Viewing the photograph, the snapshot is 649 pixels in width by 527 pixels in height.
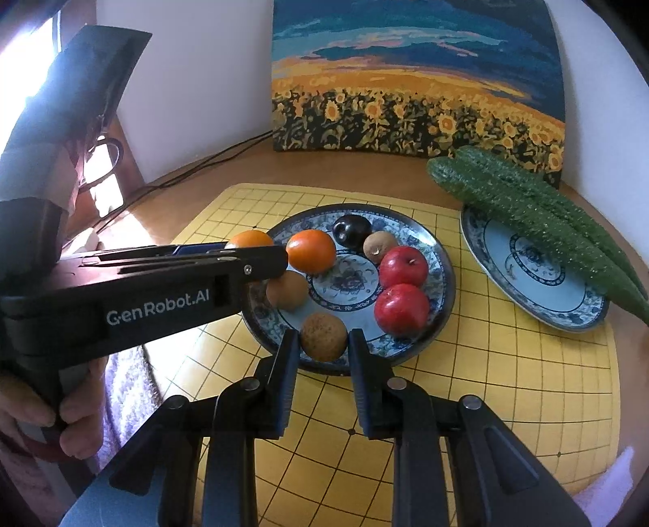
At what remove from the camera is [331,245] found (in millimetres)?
166

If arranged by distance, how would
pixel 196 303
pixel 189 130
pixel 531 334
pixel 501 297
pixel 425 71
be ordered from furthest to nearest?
pixel 189 130, pixel 425 71, pixel 501 297, pixel 531 334, pixel 196 303

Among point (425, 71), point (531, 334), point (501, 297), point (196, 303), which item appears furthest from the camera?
point (425, 71)

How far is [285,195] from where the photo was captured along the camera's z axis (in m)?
0.27

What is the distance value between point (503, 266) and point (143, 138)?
595 mm

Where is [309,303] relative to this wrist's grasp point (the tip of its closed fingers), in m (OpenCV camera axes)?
(-0.012, -0.016, 0.036)

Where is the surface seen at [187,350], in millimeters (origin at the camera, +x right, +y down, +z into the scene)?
(-97, 55, 151)

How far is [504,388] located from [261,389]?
13.9 centimetres

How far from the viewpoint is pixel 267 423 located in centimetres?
6.6

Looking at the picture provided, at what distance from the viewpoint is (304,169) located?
320mm

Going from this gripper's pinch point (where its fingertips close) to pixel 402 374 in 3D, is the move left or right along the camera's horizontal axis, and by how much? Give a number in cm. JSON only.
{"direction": "right", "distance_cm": 4.3}

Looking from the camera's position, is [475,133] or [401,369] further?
[475,133]

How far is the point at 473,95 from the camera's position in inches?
9.65

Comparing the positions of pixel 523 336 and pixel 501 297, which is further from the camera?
pixel 501 297

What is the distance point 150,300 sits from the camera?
0.05m

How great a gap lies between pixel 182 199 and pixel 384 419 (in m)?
0.38

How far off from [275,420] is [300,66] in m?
0.43

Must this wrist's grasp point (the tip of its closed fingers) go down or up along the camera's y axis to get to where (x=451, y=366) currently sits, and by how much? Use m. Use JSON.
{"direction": "down", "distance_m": 0.020}

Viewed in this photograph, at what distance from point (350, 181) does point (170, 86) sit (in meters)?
0.40

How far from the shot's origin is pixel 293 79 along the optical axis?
12.13 inches

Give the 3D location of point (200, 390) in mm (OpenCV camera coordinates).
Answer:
(-80, 75, 131)

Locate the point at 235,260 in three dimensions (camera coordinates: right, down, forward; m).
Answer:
(-0.030, -0.004, 0.078)

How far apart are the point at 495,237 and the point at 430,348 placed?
0.13m

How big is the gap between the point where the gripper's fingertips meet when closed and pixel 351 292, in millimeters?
47

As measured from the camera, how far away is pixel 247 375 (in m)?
0.14

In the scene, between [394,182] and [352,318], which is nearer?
[352,318]

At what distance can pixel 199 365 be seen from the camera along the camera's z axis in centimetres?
14.3
